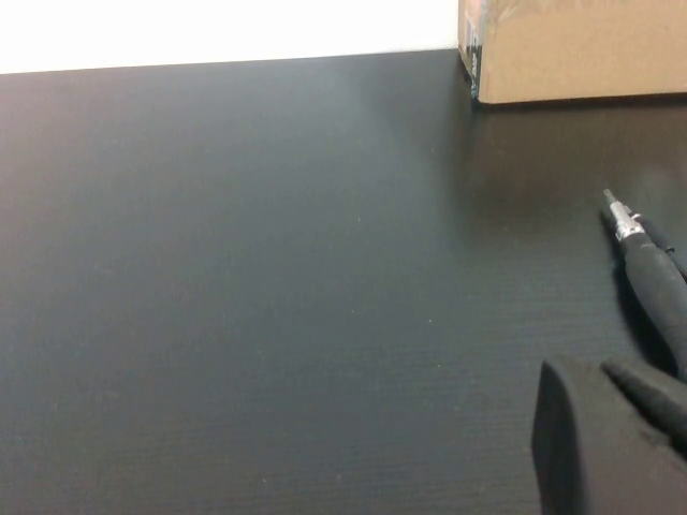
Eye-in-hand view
Question: I'm wondering how far point 310,91 is from the pliers at 654,278. Answer in cm.
Answer: approx. 31.7cm

Question: What's the 3D distance point 631,274 to point 253,246? Answer in cm.
Answer: approx. 20.6cm

Question: Range to point 631,274? Answer in cm.
Answer: approx. 33.2cm

Question: Report the depth value at point 310,91. Answer in cm.
Answer: approx. 53.4cm

Question: From where the camera sits, does point 229,29 lie nearer than the pliers at 654,278? Answer yes or no.
Answer: no

Question: How much further from the lens than point 392,454 is point 286,214? Answer in cm.
Answer: approx. 13.3cm

Question: How far does the camera sit from point 253,246? Answer in cm.
Answer: approx. 38.6cm

